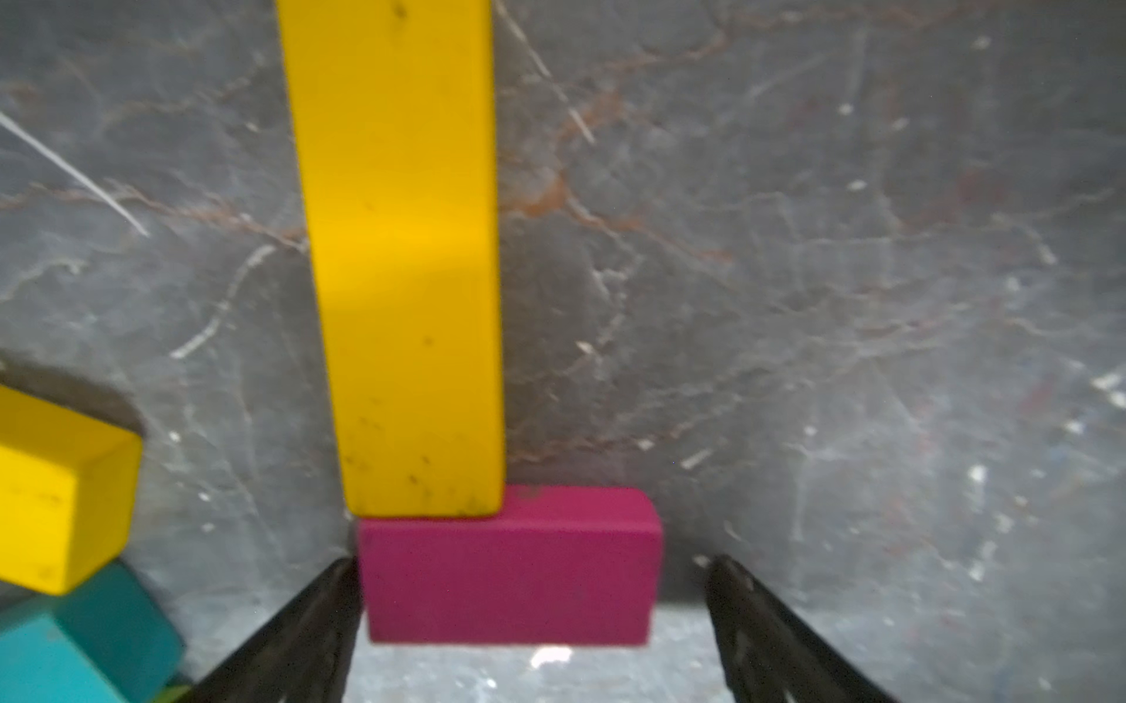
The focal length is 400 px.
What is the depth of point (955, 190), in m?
0.08
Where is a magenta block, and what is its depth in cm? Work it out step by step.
Location: (541, 574)
Opposite edges: (360, 564), (659, 566)
Apparent span = √((659 - 360)² + (566 - 564)²) = 299 px
Actual span ≈ 6.0 cm
Depth = focal length · actual span / apparent span = 400 · 6.0 / 299 = 8.0 cm
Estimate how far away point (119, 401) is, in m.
0.08
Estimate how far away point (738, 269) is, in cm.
7.9
